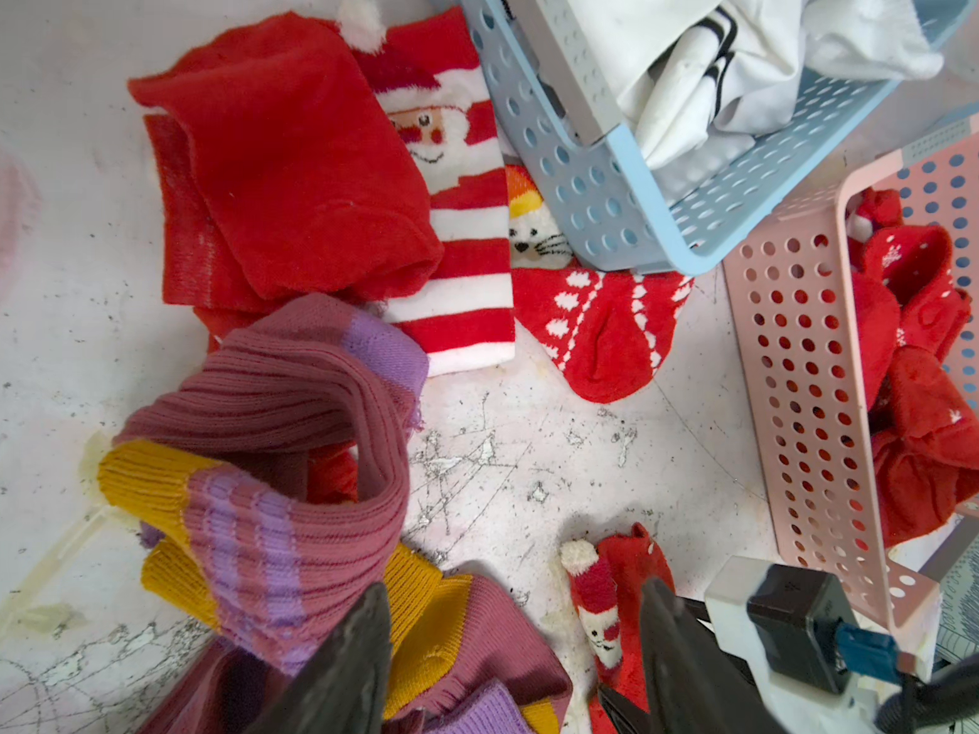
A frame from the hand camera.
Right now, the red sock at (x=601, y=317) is 171 millimetres from the gripper tips.
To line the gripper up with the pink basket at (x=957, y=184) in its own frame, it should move 336 millimetres to the right and 59 millimetres up.
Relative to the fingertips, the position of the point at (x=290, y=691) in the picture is lower.
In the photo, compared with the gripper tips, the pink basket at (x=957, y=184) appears higher.
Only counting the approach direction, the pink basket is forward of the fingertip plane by 282 millimetres.
